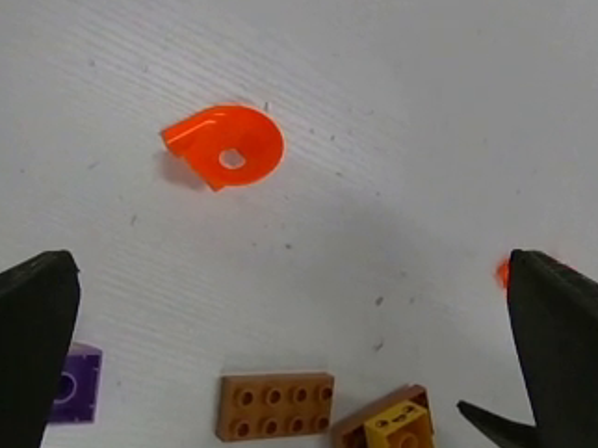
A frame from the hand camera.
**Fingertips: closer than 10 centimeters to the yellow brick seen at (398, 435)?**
nope

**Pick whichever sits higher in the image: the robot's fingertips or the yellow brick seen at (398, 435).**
the robot's fingertips

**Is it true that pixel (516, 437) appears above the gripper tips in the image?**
nope

